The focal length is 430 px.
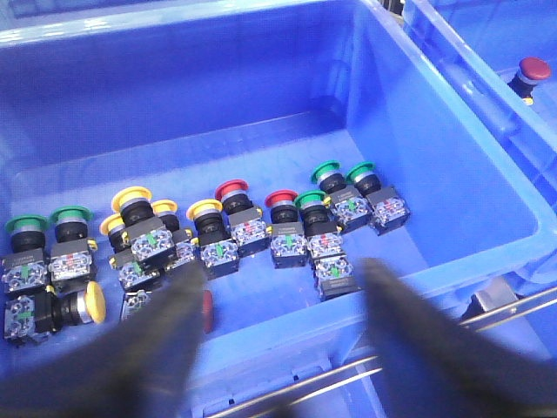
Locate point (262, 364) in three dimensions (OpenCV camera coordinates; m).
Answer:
(-0.012, 0.121, 0.296)

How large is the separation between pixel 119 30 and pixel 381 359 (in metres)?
0.387

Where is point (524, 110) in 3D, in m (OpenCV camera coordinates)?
(0.204, -0.066, 0.358)

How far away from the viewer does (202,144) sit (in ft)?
1.719

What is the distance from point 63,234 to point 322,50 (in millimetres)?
337

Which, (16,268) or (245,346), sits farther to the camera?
(16,268)

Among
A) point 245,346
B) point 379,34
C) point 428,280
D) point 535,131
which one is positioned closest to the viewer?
point 245,346

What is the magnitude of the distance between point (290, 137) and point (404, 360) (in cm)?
46.7

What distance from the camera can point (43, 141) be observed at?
1.511ft

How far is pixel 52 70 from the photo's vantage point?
40.1cm

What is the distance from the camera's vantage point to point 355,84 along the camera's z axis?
1.639ft

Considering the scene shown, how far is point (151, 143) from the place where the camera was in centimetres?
51.6

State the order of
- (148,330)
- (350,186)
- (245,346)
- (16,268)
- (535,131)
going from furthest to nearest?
1. (350,186)
2. (16,268)
3. (535,131)
4. (245,346)
5. (148,330)

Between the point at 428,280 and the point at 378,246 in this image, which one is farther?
the point at 378,246

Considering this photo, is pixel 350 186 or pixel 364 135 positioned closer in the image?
pixel 350 186

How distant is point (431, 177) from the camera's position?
1.322ft

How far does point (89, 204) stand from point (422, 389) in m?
0.452

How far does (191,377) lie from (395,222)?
368 mm

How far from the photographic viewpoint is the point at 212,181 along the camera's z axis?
49.5 cm

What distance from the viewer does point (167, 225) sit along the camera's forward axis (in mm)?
427

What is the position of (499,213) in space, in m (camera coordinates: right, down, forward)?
(0.168, 0.019, 0.329)

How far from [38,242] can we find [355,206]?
31.2 centimetres

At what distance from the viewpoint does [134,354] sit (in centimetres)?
7.6
